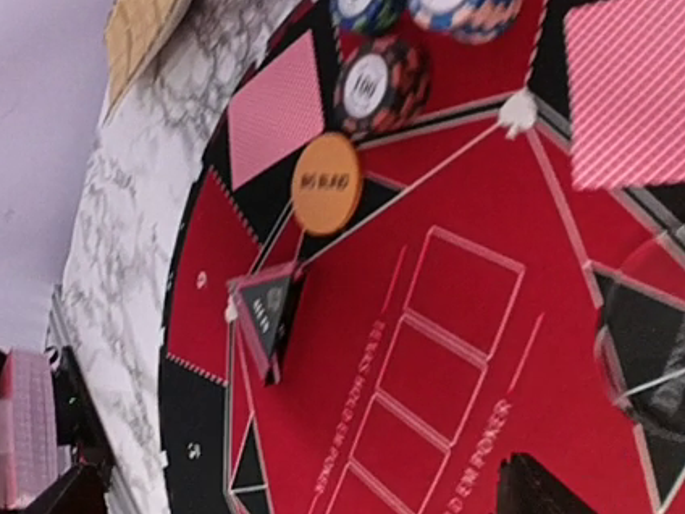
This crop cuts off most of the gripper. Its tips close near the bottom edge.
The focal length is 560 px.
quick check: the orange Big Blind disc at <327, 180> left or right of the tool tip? right
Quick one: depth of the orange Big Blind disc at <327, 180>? 264 mm
